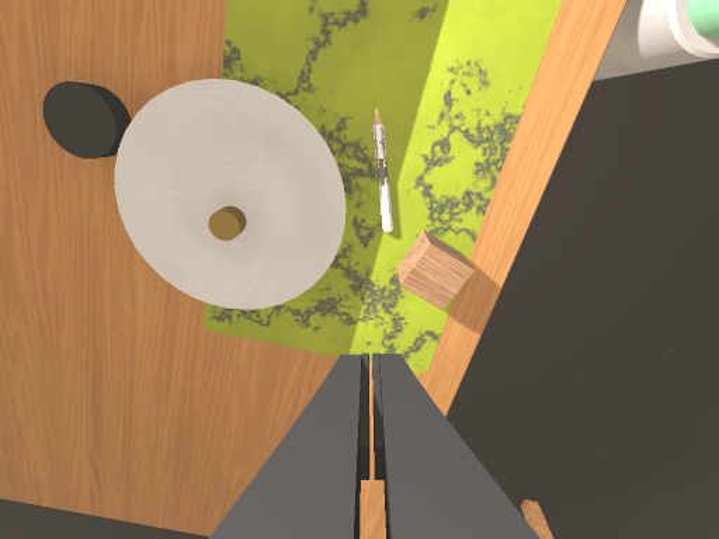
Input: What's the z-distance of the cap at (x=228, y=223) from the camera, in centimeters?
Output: 33.4 centimeters
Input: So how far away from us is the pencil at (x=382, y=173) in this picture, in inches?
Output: 13.0 inches
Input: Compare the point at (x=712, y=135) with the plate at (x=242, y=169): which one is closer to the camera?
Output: the plate at (x=242, y=169)
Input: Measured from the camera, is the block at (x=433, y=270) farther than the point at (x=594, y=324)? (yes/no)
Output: no
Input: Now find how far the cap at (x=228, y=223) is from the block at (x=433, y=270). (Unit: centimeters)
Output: 19.0 centimeters
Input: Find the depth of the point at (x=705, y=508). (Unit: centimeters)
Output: 159.8 centimeters
